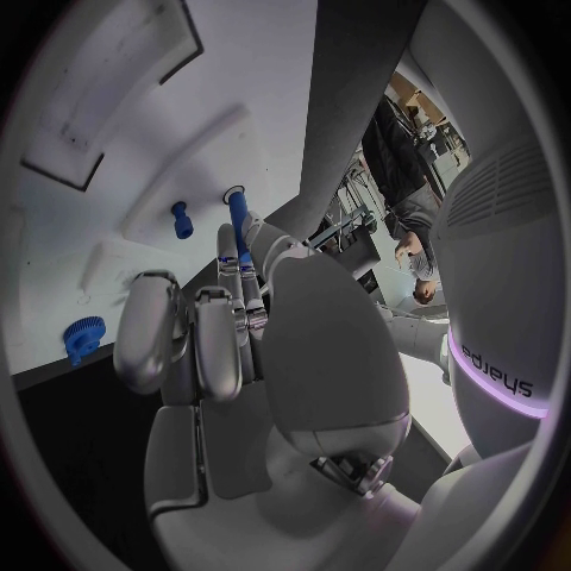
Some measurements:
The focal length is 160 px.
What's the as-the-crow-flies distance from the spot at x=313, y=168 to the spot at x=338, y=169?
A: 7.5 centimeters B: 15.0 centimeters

A

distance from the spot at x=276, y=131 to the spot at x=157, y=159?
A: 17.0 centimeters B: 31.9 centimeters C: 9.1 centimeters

C

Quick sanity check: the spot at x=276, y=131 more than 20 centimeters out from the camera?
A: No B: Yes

A

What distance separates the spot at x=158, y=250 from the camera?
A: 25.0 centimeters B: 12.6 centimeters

B

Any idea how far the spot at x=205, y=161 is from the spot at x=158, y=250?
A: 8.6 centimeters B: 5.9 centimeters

A

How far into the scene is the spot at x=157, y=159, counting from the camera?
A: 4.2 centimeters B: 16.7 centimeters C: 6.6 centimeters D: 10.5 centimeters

C

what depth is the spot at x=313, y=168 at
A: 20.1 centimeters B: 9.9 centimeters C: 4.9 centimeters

A

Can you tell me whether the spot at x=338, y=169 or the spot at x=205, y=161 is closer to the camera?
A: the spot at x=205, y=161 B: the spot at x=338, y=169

A

